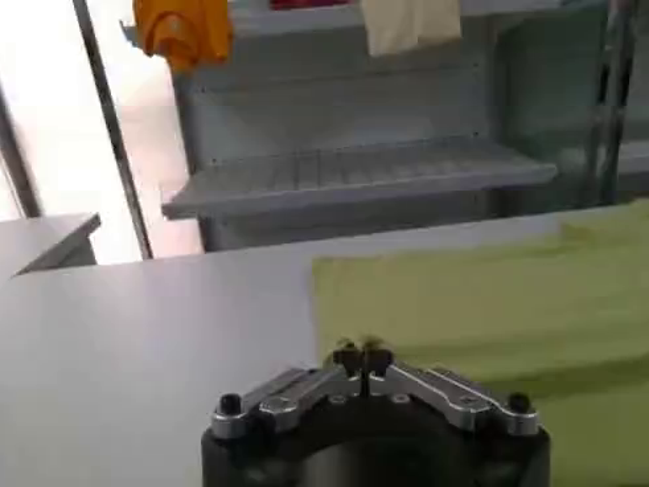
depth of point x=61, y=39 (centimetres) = 141.8
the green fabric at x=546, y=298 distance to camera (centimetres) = 36.0
